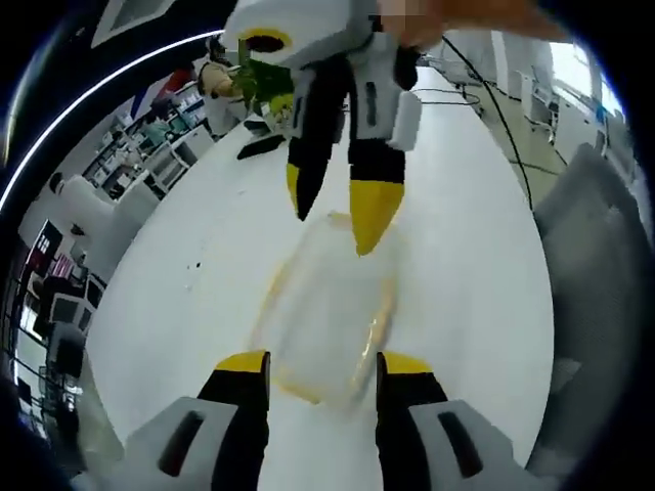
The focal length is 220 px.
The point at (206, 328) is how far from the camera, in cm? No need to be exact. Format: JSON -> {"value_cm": 28}
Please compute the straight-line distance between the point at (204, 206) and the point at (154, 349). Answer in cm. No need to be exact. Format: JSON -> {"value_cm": 39}
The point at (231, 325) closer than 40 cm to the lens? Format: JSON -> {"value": true}
